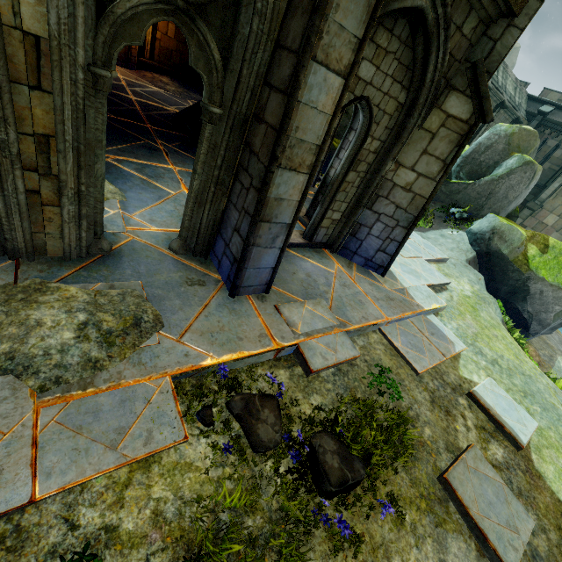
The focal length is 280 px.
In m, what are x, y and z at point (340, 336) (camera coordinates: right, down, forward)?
(0.98, 0.92, 4.63)

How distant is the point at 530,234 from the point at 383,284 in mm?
9181

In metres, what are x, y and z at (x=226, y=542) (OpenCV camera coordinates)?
(-0.43, 2.06, 2.22)

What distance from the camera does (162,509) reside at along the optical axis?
222 cm

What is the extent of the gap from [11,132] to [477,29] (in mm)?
6246

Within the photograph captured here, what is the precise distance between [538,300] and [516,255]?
190 cm

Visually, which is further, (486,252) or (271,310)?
(486,252)

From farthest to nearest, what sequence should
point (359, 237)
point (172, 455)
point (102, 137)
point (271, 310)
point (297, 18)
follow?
point (359, 237) → point (271, 310) → point (102, 137) → point (297, 18) → point (172, 455)

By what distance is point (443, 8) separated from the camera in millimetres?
3857

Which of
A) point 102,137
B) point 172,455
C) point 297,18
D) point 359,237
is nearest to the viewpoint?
point 172,455

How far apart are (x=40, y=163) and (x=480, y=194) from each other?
15.2m

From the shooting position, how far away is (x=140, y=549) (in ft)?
6.69

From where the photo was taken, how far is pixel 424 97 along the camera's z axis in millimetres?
4887

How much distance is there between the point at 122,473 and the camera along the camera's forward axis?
2.29 m

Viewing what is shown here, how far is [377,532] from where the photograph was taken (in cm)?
293

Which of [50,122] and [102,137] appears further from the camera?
[102,137]

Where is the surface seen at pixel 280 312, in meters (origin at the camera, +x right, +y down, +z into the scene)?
(-0.01, 0.49, 4.43)

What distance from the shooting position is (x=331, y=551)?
8.66 ft

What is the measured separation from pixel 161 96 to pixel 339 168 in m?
10.2

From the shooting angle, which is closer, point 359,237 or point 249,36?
point 249,36

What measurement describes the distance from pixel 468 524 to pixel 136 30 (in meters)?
6.41

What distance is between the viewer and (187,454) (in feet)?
8.50

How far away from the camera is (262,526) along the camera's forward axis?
8.19ft
